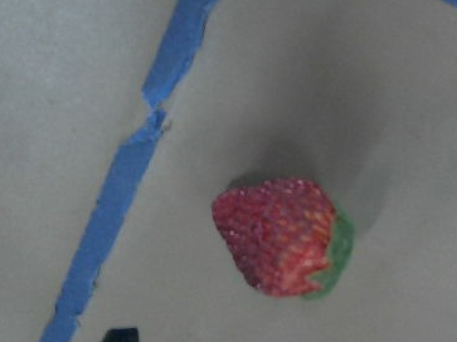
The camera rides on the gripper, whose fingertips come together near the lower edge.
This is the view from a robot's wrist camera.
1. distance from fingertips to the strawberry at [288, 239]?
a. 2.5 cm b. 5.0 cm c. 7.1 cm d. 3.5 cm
d.
